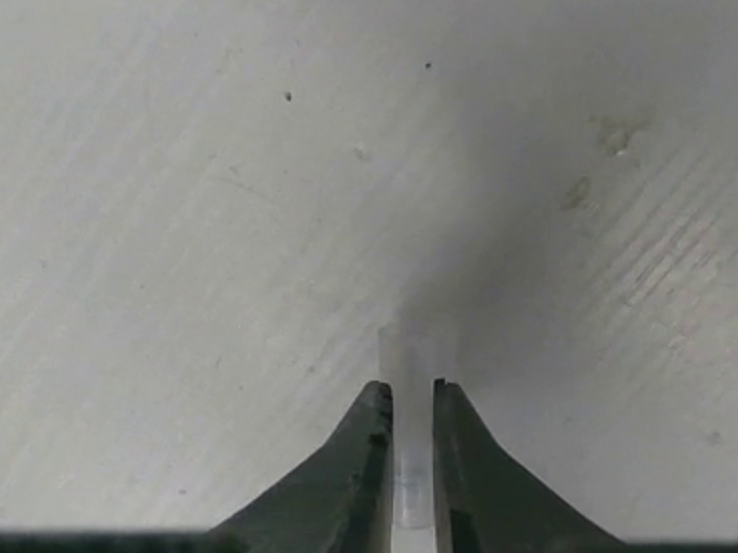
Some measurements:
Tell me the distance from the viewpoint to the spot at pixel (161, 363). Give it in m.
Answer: 0.168 meters
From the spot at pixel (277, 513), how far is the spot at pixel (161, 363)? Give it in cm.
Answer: 8.9 centimeters
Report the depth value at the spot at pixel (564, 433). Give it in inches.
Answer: 6.0 inches
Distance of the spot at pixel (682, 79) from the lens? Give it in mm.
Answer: 137 millimeters
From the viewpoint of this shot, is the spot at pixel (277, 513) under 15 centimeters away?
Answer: yes
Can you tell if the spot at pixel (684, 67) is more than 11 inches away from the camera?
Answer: no
